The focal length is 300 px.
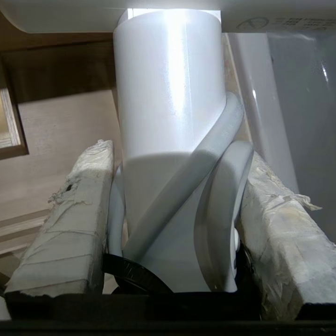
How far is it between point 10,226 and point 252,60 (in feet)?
2.00

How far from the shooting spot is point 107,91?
2.685 feet

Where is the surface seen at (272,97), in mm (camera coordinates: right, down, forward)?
(197, -133, 583)

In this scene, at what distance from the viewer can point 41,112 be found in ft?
2.47

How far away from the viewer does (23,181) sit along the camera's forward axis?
732mm

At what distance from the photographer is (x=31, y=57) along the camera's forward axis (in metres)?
0.73

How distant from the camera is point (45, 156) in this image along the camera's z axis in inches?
29.64

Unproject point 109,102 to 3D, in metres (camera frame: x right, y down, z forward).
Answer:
(-0.162, -0.180, 0.818)

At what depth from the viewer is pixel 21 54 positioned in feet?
2.29

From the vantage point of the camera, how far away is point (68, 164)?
0.77 m

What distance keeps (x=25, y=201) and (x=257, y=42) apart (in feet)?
2.09

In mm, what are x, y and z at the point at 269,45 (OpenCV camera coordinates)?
(195, -237, 596)

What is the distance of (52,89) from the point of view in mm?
764

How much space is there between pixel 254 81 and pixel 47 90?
50.9cm

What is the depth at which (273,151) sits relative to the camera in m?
0.57
